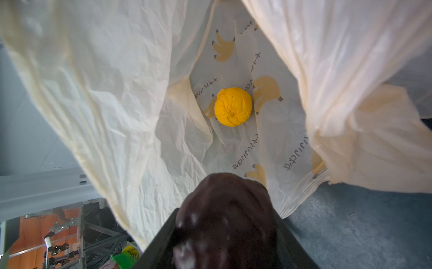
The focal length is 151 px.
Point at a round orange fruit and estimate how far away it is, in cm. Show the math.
Pixel: (233, 106)
Edges: (222, 123), (239, 88)
Apparent size = √((239 − 222)² + (123 − 88)²) = 39 px
True size ≈ 6.4 cm
Depth = focal length × true size / apparent size = 151 × 6.4 / 39 = 24.8 cm
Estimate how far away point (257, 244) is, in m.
0.074
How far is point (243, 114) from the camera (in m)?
0.251
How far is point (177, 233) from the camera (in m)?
0.077
